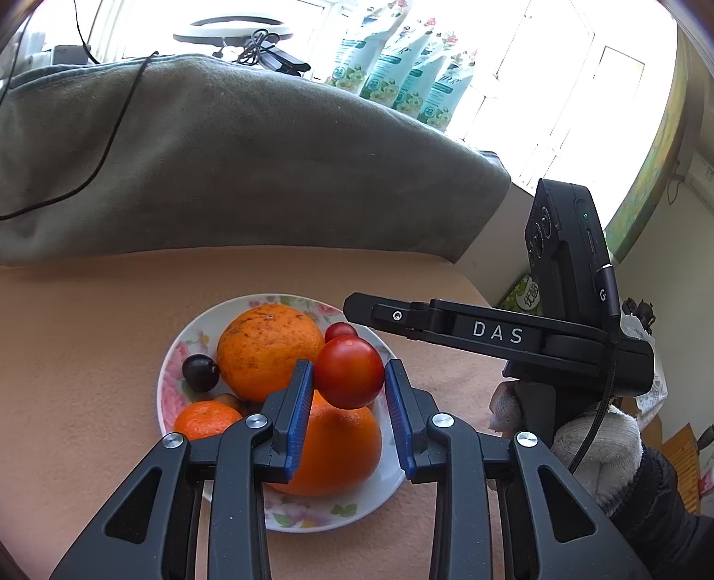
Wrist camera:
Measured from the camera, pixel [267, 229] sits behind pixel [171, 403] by 5.8 in.
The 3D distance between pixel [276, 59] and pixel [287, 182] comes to 5.6 in.
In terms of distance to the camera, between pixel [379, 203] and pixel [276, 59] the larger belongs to pixel [379, 203].
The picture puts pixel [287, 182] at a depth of 9.7 in.
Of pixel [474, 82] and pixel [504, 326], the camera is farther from pixel [474, 82].
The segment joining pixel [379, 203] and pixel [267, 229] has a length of 5.2 in.
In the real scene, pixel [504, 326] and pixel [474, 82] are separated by 56.5 in, point to point.
